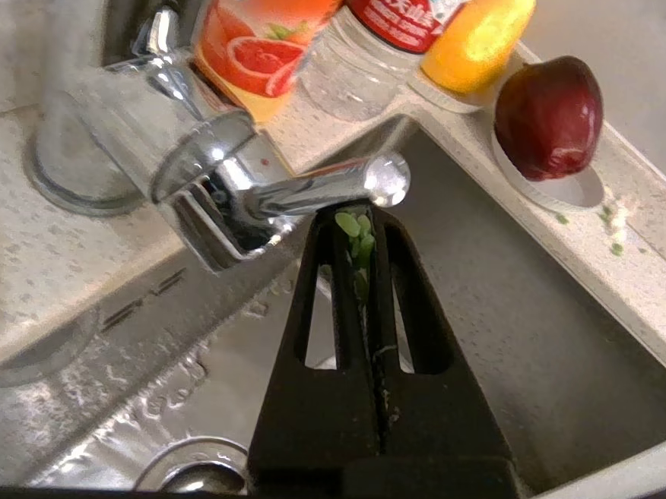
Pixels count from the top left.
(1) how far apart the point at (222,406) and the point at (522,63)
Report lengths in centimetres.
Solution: 40.6 centimetres.
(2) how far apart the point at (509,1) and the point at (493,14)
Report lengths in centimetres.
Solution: 1.7 centimetres.
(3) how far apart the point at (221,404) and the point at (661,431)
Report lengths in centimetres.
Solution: 37.2 centimetres.
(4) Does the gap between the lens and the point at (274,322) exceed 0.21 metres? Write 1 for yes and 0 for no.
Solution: 1
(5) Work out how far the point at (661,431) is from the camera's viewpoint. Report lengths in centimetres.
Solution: 42.7 centimetres.
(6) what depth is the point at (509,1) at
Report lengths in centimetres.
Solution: 40.0 centimetres.
